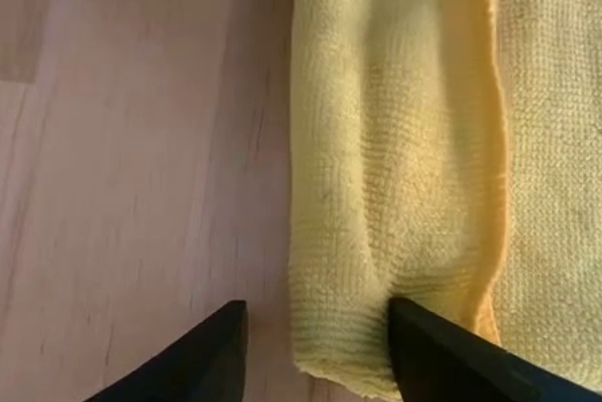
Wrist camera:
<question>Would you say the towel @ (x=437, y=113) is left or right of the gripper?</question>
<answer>My answer: right.</answer>
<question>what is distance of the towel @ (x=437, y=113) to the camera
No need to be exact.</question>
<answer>Depth: 0.11m.</answer>
